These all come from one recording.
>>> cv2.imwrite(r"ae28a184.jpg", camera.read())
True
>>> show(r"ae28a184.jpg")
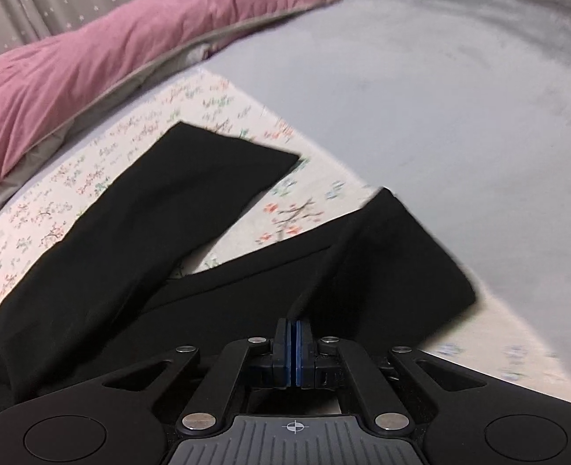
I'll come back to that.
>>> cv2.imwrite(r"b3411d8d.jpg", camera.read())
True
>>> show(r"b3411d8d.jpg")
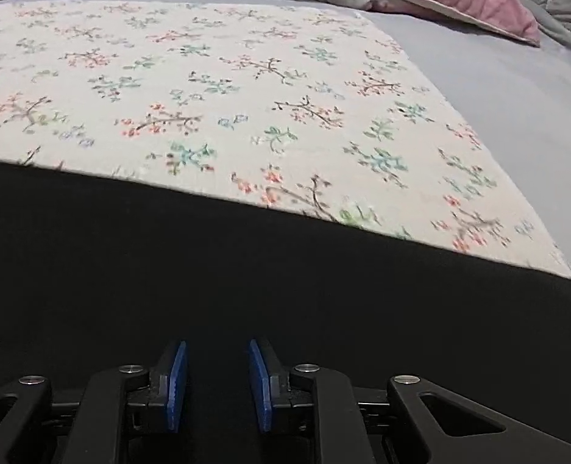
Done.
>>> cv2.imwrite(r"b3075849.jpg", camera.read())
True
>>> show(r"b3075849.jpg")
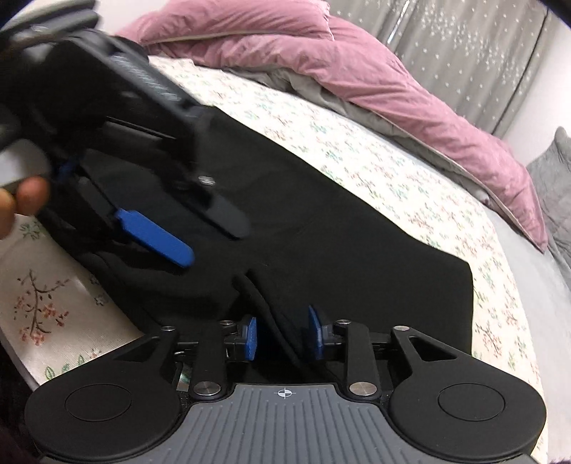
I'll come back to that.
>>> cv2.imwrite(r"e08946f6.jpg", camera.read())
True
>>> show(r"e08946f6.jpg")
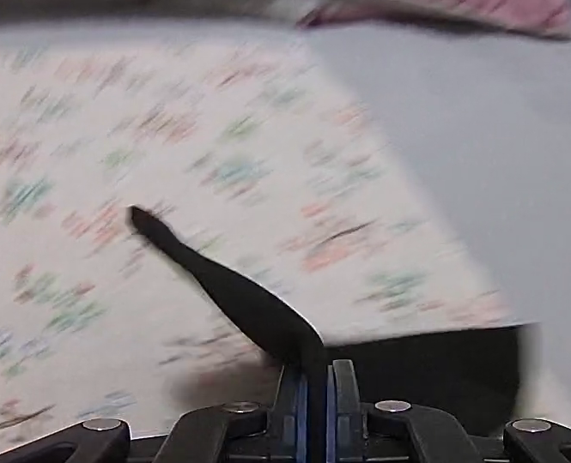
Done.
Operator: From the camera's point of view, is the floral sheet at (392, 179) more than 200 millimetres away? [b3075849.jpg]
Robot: Yes.
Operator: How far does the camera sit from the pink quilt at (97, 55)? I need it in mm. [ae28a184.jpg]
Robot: ~504 millimetres.
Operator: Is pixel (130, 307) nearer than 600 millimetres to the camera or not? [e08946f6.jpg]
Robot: Yes.
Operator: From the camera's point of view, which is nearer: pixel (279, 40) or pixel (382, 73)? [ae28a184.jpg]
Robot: Pixel (382, 73).
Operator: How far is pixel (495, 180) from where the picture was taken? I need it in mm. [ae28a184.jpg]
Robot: ~235 millimetres.
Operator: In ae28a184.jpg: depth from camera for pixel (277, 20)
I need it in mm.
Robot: ~642 millimetres.
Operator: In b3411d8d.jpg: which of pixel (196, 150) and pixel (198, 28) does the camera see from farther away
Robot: Pixel (198, 28).
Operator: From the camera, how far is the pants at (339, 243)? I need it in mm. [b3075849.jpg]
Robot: ~206 millimetres.
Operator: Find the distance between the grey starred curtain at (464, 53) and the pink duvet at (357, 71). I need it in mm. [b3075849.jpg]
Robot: ~1849 millimetres.
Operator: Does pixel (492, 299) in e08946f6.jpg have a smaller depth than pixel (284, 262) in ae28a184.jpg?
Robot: No.
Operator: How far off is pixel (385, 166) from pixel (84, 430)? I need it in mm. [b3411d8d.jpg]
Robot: ~254 millimetres.
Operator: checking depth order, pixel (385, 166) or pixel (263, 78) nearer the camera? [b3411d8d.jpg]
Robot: Pixel (385, 166).
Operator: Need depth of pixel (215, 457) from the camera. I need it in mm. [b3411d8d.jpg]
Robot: ~113 millimetres.
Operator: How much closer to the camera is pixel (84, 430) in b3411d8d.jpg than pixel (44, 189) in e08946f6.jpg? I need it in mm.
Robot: 269 millimetres.
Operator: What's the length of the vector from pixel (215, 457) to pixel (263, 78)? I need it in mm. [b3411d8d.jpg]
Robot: ~311 millimetres.
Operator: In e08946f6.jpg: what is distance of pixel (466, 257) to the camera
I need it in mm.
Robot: ~351 millimetres.
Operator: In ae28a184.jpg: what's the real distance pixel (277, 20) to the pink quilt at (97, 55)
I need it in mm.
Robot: ~399 millimetres.
